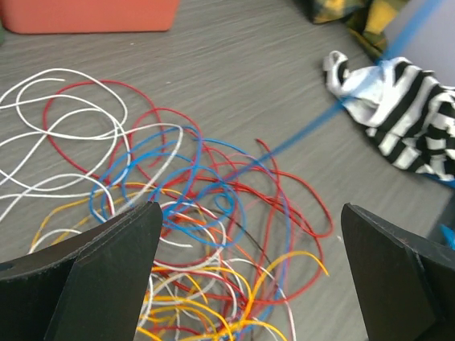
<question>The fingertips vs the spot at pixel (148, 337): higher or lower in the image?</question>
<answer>Higher.</answer>
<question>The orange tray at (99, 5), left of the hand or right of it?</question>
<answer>left</answer>
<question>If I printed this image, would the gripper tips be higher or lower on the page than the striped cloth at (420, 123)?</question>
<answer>Lower.</answer>
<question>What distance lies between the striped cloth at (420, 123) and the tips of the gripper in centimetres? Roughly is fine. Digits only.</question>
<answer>40</answer>
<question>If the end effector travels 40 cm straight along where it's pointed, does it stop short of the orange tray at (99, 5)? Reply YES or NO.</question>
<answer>NO.</answer>
